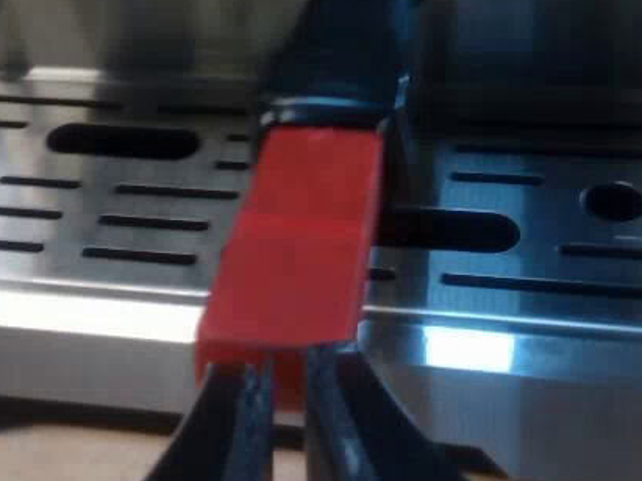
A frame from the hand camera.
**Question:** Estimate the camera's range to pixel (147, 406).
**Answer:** It's roughly 11.2 in from the lens.

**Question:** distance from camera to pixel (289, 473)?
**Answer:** The camera is 10.9 in from pixel (289, 473).

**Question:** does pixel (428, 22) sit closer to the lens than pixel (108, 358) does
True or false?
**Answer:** false

